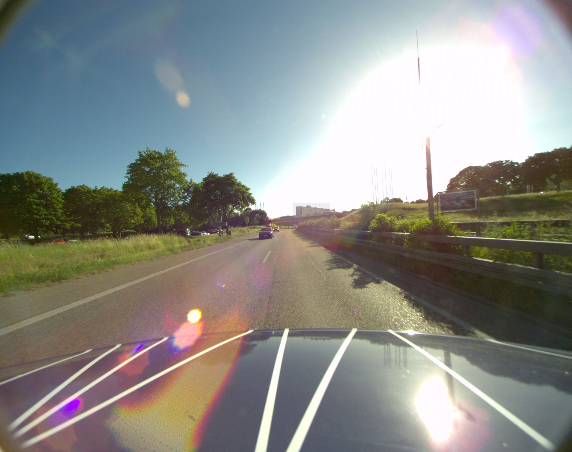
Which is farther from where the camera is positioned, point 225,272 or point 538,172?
point 538,172

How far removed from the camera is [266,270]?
302 inches

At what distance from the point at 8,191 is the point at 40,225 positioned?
876 centimetres

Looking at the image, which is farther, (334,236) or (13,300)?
(334,236)

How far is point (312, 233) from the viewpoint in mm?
28622

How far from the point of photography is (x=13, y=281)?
5.74m

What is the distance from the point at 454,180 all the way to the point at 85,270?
338ft

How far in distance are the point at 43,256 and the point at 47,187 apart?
174 feet

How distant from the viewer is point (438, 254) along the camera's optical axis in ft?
17.8

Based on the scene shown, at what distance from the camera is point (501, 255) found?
3705 millimetres

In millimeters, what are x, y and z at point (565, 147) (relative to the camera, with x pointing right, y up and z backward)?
(67808, 19542, -49022)

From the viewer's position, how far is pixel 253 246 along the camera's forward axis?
17312 mm

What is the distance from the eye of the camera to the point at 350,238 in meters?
12.4

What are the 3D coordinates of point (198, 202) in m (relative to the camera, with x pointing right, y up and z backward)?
(-15.47, 4.48, -35.10)

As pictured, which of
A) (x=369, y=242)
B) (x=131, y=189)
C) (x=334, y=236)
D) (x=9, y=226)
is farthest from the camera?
(x=9, y=226)

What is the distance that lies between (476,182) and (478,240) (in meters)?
90.1

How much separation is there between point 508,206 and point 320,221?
5680cm

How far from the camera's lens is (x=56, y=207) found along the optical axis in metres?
45.3

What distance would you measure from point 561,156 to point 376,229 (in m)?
77.0

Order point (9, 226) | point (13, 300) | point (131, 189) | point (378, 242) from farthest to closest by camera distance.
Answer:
point (9, 226) → point (131, 189) → point (378, 242) → point (13, 300)

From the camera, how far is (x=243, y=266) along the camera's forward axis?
28.3 feet

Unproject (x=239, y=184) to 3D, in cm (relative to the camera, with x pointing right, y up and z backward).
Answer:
(-945, 866, -4010)

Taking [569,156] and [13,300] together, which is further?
[569,156]
